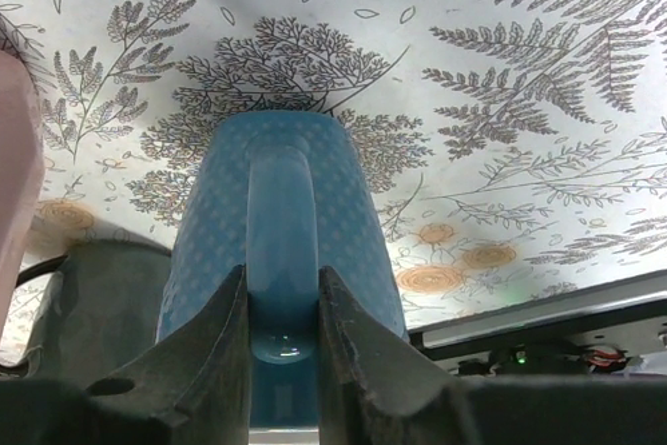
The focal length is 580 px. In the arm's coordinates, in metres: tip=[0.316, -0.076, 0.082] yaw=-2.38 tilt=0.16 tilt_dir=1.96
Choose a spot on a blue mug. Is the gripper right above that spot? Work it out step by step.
Blue mug: pixel (280, 214)
Spot straight below the gripper: (284, 275)
Error right in the picture: about -0.001 m
Error up in the picture: about 0.027 m
Picture right, in the arm's axes = (cos(yaw), sin(yaw)) = (cos(-2.38), sin(-2.38)) = (-0.724, -0.690)
Picture up, in the arm's axes = (-sin(yaw), cos(yaw)) = (0.690, -0.724)
Move = error right * picture right + error up * picture up = -0.001 * (-0.724, -0.690) + 0.027 * (0.690, -0.724) = (0.019, -0.019) m
Target = tip + move = (0.316, -0.076) + (0.019, -0.019) = (0.335, -0.095) m
Distance to move = sqrt(0.019^2 + (-0.019)^2) = 0.027 m
Lined up (within 0.02 m)? 0.027 >= 0.02, so no
